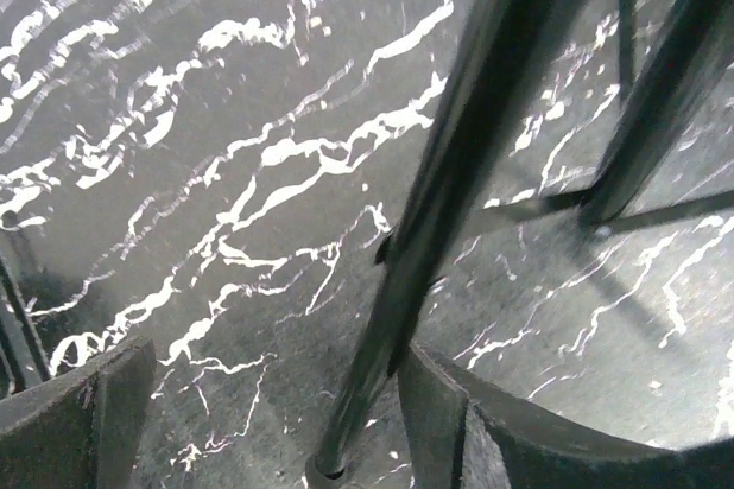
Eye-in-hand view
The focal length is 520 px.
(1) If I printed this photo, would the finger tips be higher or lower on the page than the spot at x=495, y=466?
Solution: Higher.
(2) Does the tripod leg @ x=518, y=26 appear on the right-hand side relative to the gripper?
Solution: Yes.
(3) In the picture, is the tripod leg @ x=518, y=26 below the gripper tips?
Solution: No.
